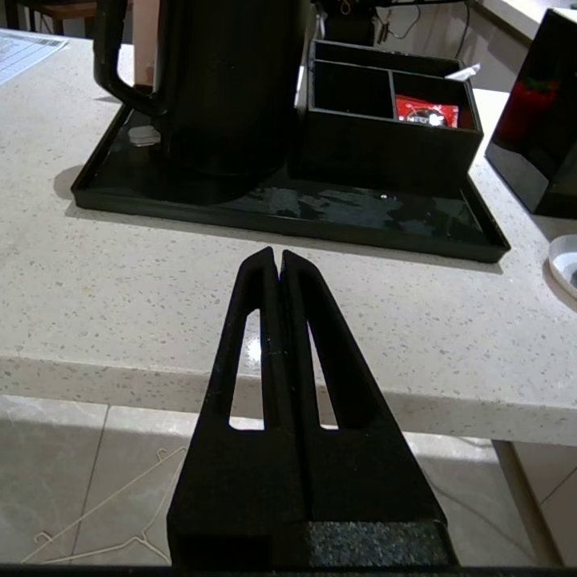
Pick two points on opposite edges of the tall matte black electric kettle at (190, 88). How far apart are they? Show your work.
Real size ≈ 16.3 cm
Edge pixels: (104, 88), (295, 88)
Apparent size = 295 - 104 = 191 px
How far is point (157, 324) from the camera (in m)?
0.329
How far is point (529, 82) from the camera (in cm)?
52.1
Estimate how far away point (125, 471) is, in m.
1.216
